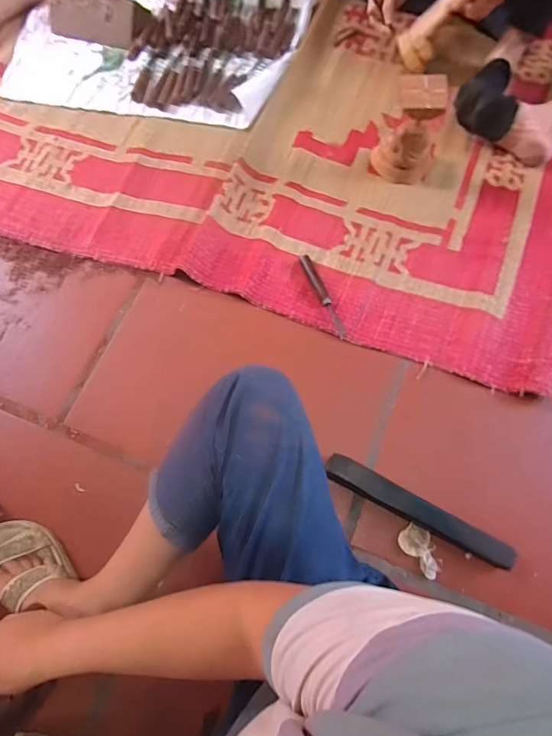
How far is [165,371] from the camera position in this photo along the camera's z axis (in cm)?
74.8

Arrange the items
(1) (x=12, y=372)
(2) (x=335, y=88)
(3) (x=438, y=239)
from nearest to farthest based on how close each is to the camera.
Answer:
(1) (x=12, y=372) → (3) (x=438, y=239) → (2) (x=335, y=88)

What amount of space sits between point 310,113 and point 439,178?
0.312 meters

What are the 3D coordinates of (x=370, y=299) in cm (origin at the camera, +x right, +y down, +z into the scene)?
(17.7, -12.5, 81.7)

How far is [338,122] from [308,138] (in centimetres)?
8.3

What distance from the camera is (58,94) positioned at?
0.980 meters

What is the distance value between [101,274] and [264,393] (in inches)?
19.83

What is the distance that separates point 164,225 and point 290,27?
0.599 meters

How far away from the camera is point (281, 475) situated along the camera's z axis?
46.9cm

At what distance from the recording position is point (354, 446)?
0.733 metres

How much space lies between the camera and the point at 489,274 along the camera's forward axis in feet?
2.720

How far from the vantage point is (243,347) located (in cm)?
76.8

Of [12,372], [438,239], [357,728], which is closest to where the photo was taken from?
[357,728]

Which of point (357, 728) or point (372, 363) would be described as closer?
point (357, 728)

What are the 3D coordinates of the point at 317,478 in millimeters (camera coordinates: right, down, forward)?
(49, 130, 499)

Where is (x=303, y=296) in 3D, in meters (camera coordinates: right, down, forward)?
(0.052, -0.131, 0.815)

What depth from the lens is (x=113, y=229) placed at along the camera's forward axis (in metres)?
0.858

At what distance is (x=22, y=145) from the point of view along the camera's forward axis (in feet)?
3.067

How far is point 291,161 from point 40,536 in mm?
838

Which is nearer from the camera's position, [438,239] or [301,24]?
[438,239]

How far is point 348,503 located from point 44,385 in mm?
554

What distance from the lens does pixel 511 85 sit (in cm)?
100.9

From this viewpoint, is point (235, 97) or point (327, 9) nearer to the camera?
point (235, 97)
